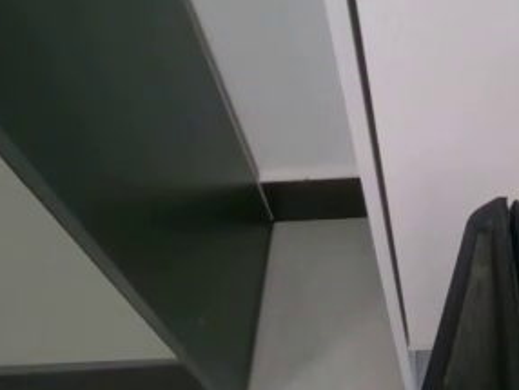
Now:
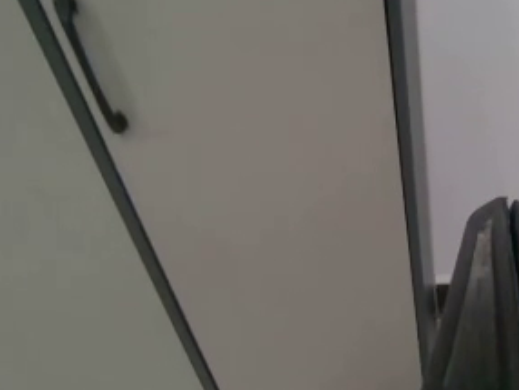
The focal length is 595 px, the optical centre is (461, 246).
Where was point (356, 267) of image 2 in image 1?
out of view
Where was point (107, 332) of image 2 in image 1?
out of view
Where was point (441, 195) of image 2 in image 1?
[232, 61]
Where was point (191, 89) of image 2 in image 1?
out of view
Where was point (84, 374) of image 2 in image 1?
out of view
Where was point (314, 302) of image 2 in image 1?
out of view
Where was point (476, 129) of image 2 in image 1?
out of view
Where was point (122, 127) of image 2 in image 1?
out of view
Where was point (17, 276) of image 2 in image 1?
out of view
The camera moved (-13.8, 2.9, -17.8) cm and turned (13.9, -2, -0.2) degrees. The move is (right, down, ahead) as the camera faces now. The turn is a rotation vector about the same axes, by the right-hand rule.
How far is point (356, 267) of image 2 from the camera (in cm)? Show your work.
Same point in image 1: out of view, so can't triangulate
Depth by eye ≈ 43.7 cm
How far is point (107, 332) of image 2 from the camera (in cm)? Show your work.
Same point in image 1: out of view, so can't triangulate
Depth by eye ≈ 46.8 cm
